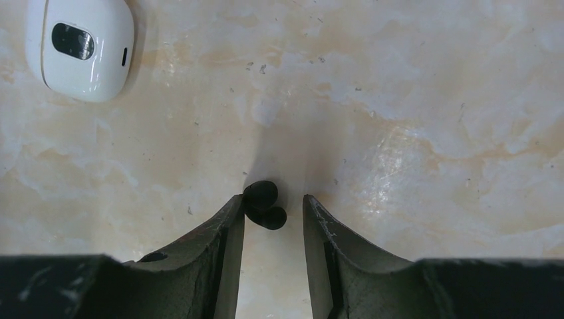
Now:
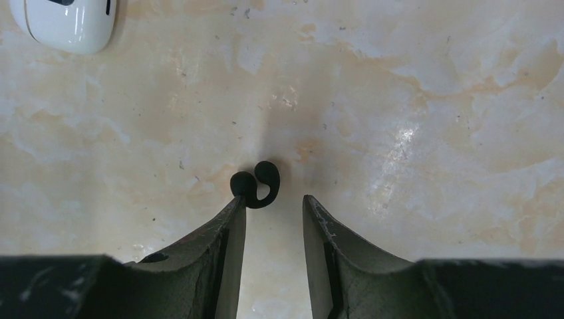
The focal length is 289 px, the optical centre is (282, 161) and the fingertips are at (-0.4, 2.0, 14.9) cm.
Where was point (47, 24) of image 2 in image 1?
[63, 75]
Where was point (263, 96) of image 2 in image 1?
[276, 148]
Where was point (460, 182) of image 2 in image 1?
[467, 241]
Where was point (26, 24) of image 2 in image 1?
[41, 75]
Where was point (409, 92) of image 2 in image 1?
[421, 154]
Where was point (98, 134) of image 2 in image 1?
[106, 176]
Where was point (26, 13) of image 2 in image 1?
[43, 65]
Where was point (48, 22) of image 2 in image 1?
[63, 74]
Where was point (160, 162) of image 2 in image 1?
[168, 206]
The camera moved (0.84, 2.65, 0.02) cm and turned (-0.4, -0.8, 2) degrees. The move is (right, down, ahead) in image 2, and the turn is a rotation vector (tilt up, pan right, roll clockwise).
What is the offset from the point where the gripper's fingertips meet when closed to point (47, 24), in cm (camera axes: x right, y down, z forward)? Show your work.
Same point in image 1: (63, 75)
Lens distortion: small
With the camera's turn undone = (63, 75) rotated by (0.4, 0.8, -2) degrees = (66, 81)
Parallax in y = 81 - 24 = 57 px
Pixels from centre = 81 - 161 = -80 px
Depth = (focal length · move down - pixels from centre · move ahead) / parallax = (289 · 2.65 - (-80) · 0.02) / 57 = (765.85 - (-1.6)) / 57 = 767.45 / 57 = 13.5 cm
Right of the camera ≈ -11.1 cm
Down from the camera ≈ -6.5 cm
Offset = (right, down, depth) - fingertips = (-11.1, -6.5, 13.5) - (-0.4, 2.0, 14.9) = (-10.7, -8.5, -1.4) cm
Would the fingertips close on that exact spot? no
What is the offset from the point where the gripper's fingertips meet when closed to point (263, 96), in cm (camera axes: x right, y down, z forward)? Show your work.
Same point in image 1: (276, 148)
Lens distortion: small
With the camera's turn undone = (276, 148) rotated by (0.4, 0.8, -2) degrees = (280, 146)
Parallax in y = 146 - 96 = 50 px
Pixels from centre = 146 - 161 = -15 px
Depth = (focal length · move down - pixels from centre · move ahead) / parallax = (289 · 2.65 - (-15) · 0.02) / 50 = (765.85 - (-0.3)) / 50 = 766.15 / 50 = 15.3 cm
Right of the camera = (x - centre x) · depth / focal length = (263 - 282) · 15.3 / 289 = -1.0 cm
Down from the camera = (y - centre y) · depth / focal length = (96 - 161) · 15.3 / 289 = -3.4 cm
Offset = (right, down, depth) - fingertips = (-1.0, -3.4, 15.3) - (-0.4, 2.0, 14.9) = (-0.6, -5.4, 0.4) cm
Would the fingertips close on that exact spot? no
